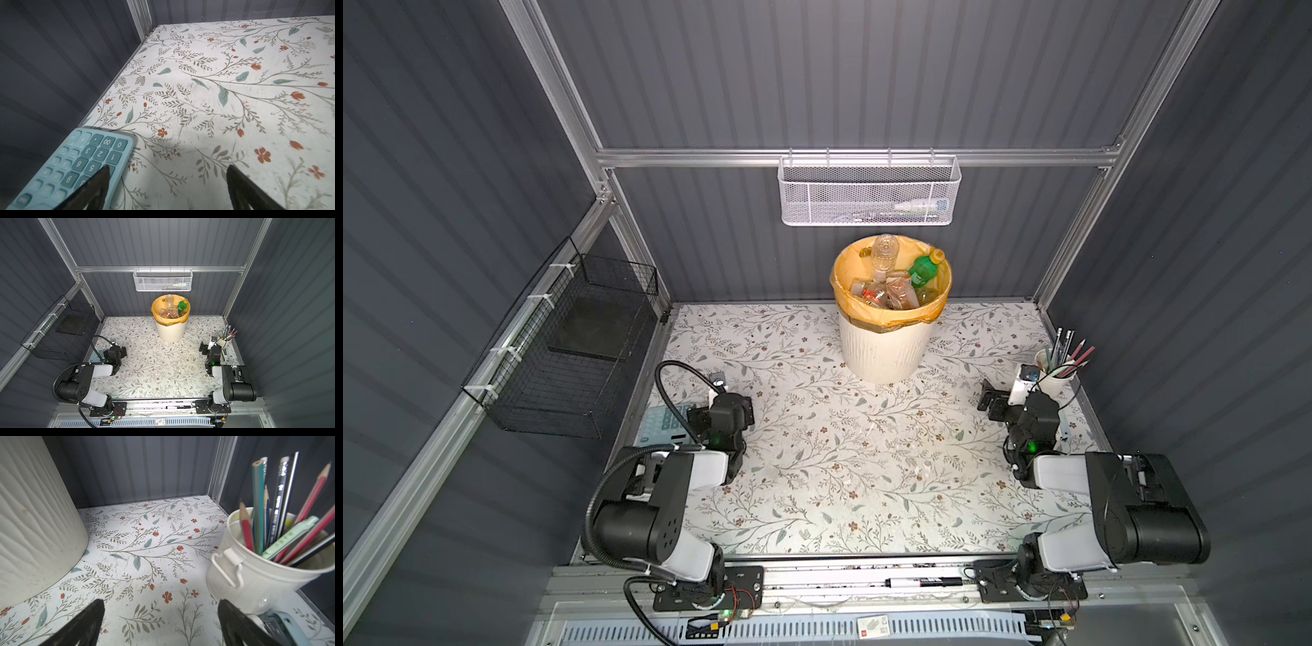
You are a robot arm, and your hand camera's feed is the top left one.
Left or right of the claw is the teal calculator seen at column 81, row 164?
The teal calculator seen at column 81, row 164? left.

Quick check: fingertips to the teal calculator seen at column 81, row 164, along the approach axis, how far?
Something like 5cm.

